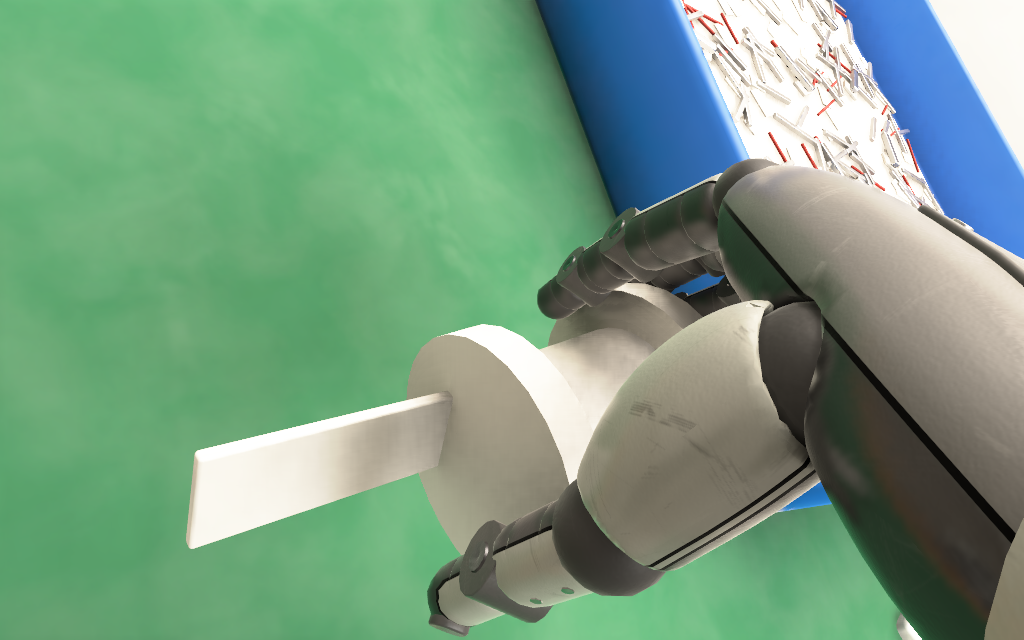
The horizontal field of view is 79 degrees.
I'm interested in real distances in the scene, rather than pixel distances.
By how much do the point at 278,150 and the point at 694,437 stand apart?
246 millimetres

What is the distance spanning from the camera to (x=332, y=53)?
1.007ft

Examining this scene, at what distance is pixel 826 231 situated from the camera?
0.079 m

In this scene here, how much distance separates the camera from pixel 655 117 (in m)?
0.349

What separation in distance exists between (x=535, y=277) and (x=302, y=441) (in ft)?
0.701

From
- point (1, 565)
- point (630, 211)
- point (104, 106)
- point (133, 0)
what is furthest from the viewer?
point (133, 0)

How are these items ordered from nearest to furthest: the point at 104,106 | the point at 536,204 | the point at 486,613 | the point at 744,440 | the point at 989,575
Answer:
the point at 989,575 → the point at 744,440 → the point at 486,613 → the point at 104,106 → the point at 536,204

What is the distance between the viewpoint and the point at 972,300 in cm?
6.0

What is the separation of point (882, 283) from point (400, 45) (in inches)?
12.62

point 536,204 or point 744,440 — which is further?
point 536,204

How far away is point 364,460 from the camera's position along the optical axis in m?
0.143

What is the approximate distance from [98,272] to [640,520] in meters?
0.210

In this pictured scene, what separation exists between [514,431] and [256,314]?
0.146 m

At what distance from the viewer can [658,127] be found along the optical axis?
34.8 centimetres

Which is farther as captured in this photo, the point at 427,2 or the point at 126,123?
the point at 427,2

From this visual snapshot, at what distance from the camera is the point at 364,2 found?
13.08 inches

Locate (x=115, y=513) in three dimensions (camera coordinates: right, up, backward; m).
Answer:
(-0.122, -0.059, -0.191)

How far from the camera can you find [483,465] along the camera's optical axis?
14.6cm

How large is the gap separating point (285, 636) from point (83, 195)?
167mm

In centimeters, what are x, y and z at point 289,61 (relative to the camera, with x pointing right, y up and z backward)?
(-10.4, 12.1, -29.1)

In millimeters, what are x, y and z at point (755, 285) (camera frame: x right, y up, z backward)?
(34, 5, -87)

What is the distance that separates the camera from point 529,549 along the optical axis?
0.101 metres
